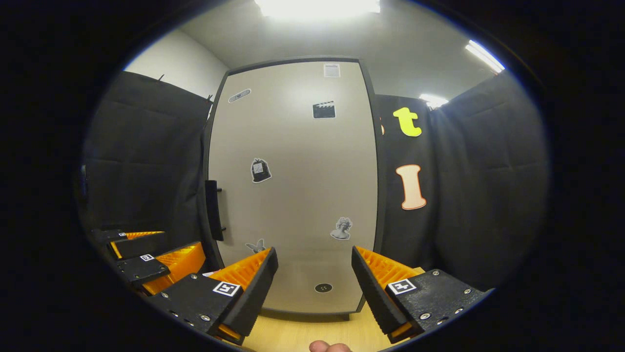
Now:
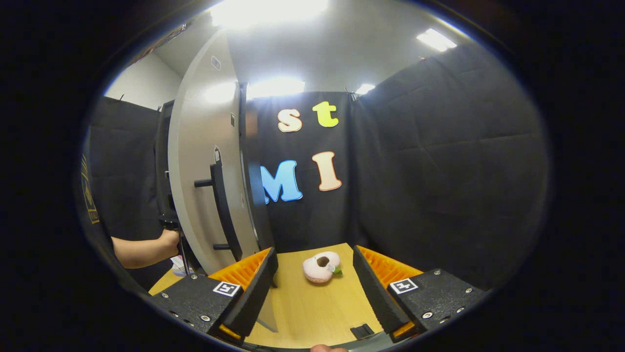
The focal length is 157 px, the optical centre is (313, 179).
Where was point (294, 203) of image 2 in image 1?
hidden
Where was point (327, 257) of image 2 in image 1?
hidden
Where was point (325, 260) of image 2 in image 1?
hidden
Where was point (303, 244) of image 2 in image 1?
hidden
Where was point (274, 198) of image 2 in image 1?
hidden
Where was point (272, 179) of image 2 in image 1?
hidden
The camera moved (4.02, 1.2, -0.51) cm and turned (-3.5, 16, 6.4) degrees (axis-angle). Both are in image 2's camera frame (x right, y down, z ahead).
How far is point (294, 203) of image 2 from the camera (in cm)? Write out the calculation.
In image 1: hidden, so can't triangulate
Depth ≈ 106.3 cm
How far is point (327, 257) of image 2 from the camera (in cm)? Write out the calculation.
In image 1: hidden, so can't triangulate
Depth ≈ 63.8 cm
